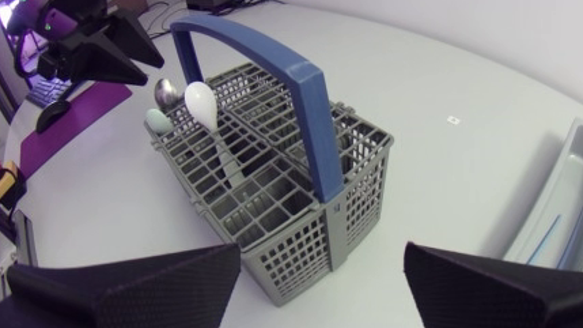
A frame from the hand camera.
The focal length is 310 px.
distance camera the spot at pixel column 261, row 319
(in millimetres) approx. 264 millimeters
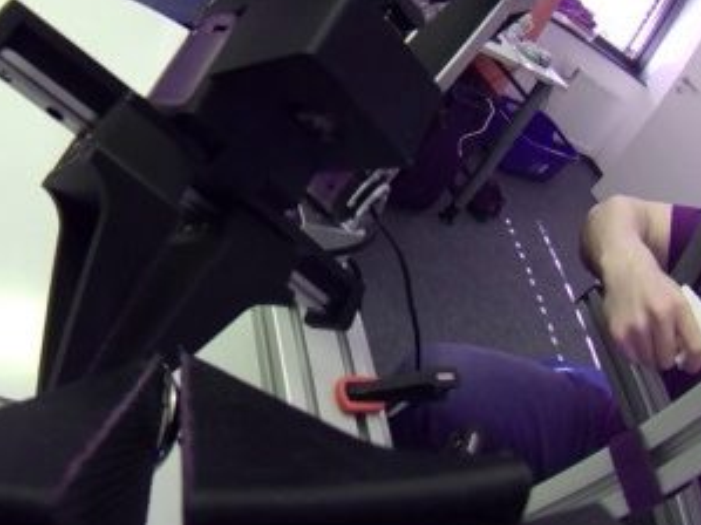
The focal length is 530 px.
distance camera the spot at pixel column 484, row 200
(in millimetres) approx. 2270 millimeters
